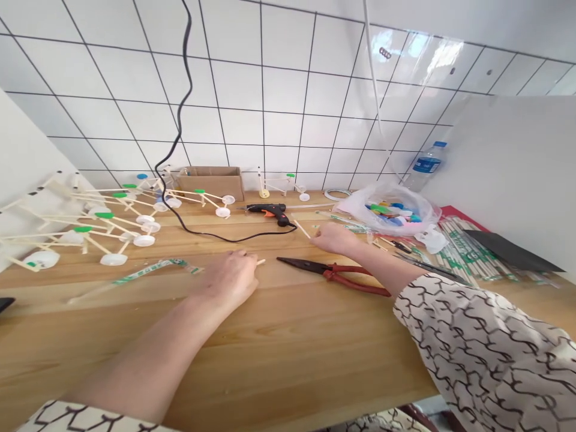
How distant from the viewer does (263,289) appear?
316 mm

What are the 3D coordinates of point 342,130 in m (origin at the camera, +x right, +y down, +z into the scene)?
(0.151, -0.315, 0.513)

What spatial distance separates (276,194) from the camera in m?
0.620

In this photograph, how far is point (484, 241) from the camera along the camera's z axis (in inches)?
16.14

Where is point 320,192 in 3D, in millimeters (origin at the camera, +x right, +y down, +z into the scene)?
(111, -103, 631)

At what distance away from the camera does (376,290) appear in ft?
0.933

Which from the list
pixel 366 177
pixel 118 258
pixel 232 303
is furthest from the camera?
pixel 366 177

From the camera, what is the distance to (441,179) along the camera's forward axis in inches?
22.66

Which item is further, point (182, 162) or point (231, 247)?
point (182, 162)

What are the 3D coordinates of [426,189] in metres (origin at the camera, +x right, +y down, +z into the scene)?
(0.468, -0.119, 0.604)

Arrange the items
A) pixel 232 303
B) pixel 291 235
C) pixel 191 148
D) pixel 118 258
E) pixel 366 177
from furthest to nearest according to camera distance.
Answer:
pixel 366 177 → pixel 191 148 → pixel 291 235 → pixel 118 258 → pixel 232 303

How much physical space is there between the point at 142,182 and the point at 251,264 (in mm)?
469

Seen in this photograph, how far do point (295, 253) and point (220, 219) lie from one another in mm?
230

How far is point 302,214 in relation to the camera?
0.509 m

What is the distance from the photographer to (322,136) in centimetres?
52.0

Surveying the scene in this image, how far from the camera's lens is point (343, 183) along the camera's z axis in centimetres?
65.6

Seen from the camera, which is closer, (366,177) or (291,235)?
(291,235)

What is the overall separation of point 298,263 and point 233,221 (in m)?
0.219

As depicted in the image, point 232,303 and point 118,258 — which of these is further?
point 118,258

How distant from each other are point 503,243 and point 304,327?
1.671 ft

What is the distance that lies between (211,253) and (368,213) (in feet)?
1.187

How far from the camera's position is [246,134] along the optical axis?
1.611 feet

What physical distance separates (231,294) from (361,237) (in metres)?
0.324
